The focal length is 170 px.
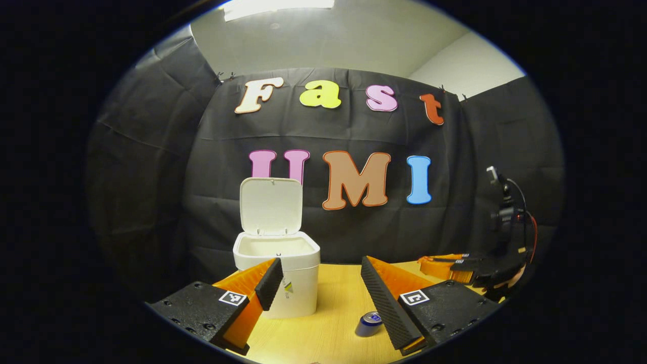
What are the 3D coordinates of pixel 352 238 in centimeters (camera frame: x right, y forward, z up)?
(14.7, 75.0, -31.9)

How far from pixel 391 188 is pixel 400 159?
0.578 feet

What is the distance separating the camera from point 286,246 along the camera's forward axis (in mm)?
466

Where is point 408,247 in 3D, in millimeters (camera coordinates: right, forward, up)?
(461, 714, -400)

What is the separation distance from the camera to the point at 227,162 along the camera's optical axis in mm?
741

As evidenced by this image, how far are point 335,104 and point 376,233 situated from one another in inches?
31.21

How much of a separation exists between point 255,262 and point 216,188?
2.100ft

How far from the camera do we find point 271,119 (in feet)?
2.50

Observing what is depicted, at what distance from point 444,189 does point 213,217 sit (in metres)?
1.23

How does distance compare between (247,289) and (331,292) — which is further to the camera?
(331,292)

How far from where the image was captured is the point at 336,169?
2.353ft

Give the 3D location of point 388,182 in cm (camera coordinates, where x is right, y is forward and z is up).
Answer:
(31.9, 74.2, -0.1)

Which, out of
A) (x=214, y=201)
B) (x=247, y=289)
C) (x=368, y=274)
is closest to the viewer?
(x=247, y=289)

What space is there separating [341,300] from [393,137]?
2.777 ft

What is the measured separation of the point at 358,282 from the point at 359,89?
1.10 m

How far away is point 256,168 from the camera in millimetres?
746

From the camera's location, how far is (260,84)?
78.0 cm

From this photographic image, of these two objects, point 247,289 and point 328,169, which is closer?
point 247,289

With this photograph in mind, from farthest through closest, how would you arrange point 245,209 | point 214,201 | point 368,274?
point 214,201
point 245,209
point 368,274

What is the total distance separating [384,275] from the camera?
10.0 centimetres

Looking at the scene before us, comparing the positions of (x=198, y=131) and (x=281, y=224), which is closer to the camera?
(x=281, y=224)

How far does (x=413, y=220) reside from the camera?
28.09 inches

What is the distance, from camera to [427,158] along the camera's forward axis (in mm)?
698
